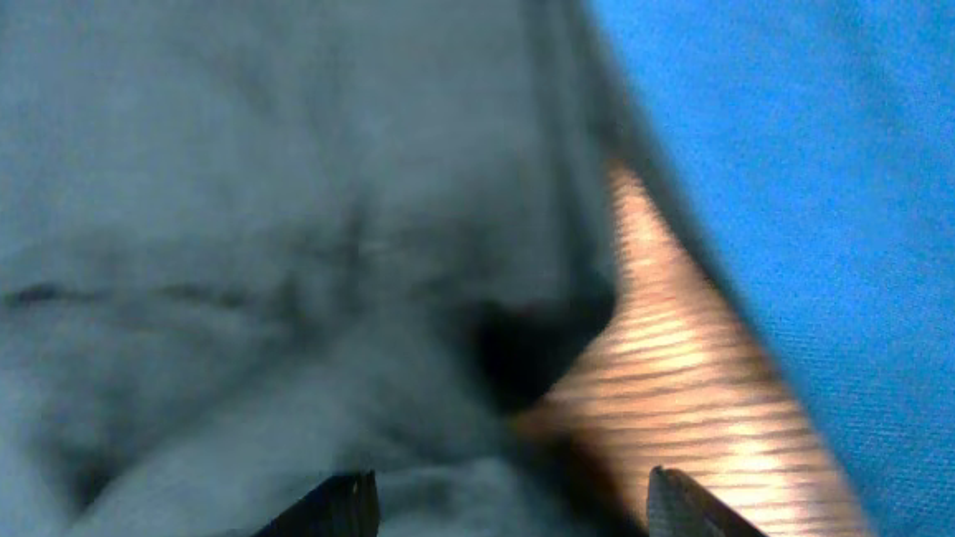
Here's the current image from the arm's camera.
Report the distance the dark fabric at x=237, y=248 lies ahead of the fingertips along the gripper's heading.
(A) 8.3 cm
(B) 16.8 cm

(A) 8.3 cm

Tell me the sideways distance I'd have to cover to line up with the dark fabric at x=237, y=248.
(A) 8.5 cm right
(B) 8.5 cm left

(B) 8.5 cm left

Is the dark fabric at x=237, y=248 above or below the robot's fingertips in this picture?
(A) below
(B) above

(B) above

